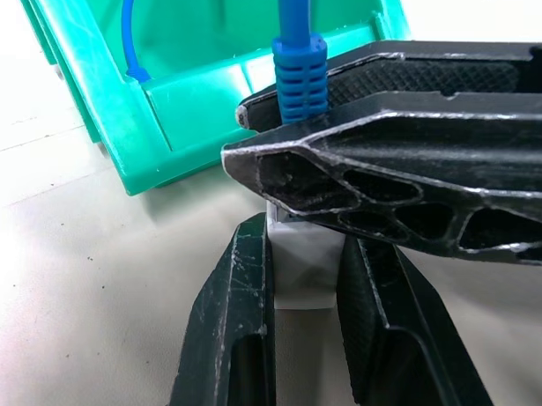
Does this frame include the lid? No.
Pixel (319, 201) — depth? Approximately 2.6 inches.
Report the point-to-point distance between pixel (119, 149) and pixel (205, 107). Approximately 1.1 inches.
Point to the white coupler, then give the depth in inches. (303, 262), 3.1 inches
